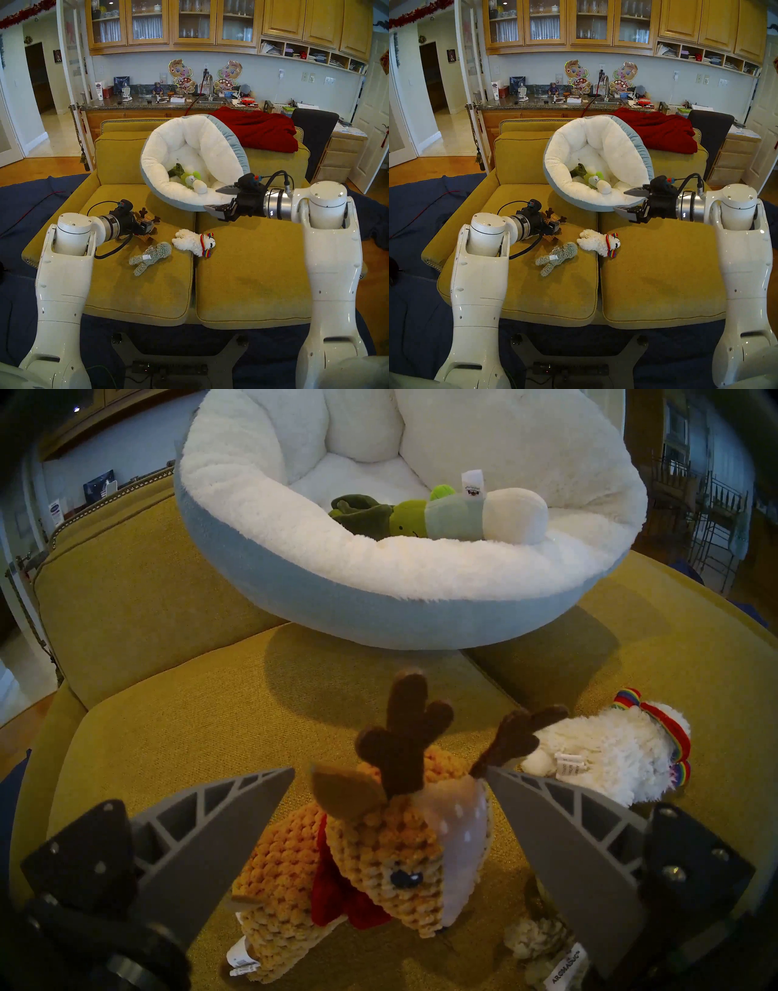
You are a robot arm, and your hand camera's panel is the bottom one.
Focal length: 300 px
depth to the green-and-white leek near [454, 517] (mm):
263
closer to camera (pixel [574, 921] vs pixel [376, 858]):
pixel [574, 921]
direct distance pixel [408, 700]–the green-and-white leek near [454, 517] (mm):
253
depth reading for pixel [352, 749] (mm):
254
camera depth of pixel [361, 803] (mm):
94
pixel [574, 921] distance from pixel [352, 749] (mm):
208
